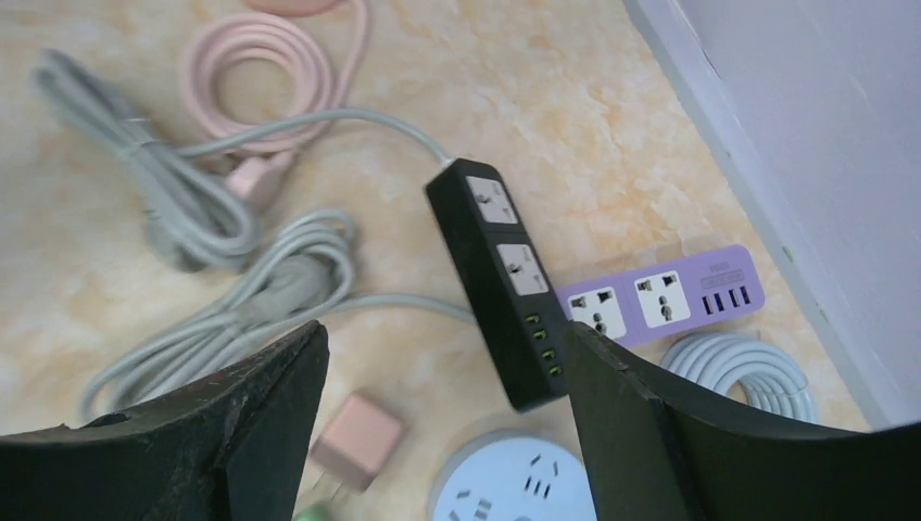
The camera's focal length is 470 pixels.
(1) Roughly how long would you say the black power strip located at 496,263 is in cm? Round it.
Solution: Approximately 15 centimeters.
(2) Between the black power strip located at 496,263 and the purple power strip located at 644,304, which is at greater depth?
Solution: The purple power strip.
